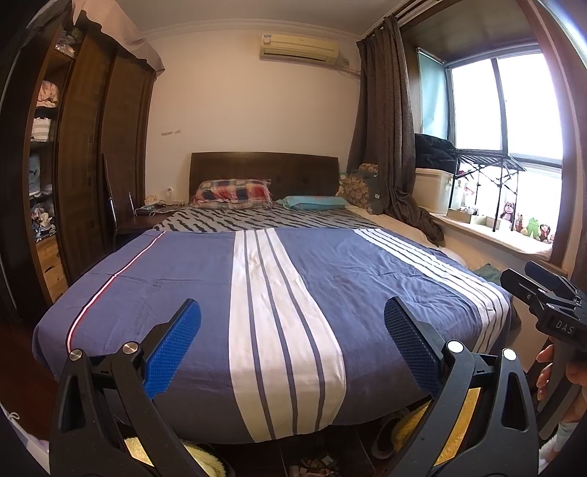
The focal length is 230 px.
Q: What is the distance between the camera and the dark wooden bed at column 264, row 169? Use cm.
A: 209.0 cm
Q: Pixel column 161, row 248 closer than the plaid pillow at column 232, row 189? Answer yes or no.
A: yes
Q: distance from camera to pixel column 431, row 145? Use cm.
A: 141.8 cm
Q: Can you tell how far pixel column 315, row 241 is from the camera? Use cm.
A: 100.6 cm
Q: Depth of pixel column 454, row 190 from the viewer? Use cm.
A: 131.7 cm
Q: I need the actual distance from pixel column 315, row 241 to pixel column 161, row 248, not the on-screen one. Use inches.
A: 26.1 in
